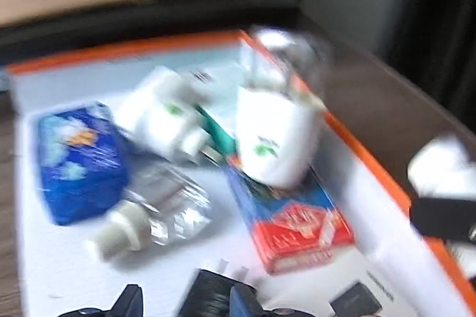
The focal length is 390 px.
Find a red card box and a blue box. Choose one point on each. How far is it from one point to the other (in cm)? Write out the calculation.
Red card box: pixel (297, 224), depth ≈ 23.4 cm
Blue box: pixel (78, 161), depth ≈ 24.7 cm
Gap across the image ≈ 14.4 cm
Depth gap = 24.7 - 23.4 = 1.3 cm
Total distance = √(gap across the image² + depth gap²) = √(14.4² + 1.3²) = 14.5 cm
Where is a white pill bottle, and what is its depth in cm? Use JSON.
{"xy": [448, 172], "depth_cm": 14.4}
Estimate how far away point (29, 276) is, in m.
0.226
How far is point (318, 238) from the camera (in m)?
0.227
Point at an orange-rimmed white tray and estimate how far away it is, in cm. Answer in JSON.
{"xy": [443, 255], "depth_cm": 19.5}
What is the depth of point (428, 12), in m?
0.615
